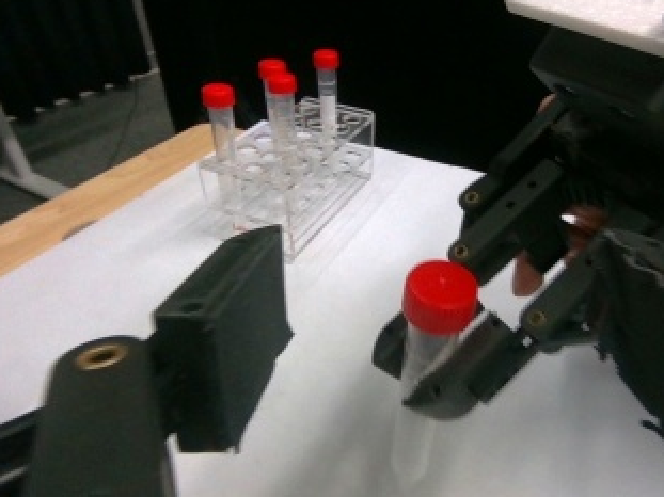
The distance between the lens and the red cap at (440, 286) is 5.3in.
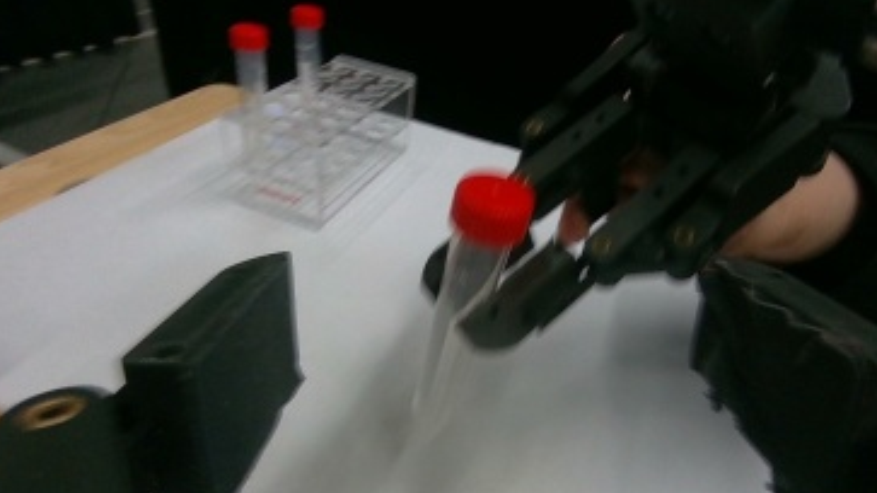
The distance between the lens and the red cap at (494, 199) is 5.3in.
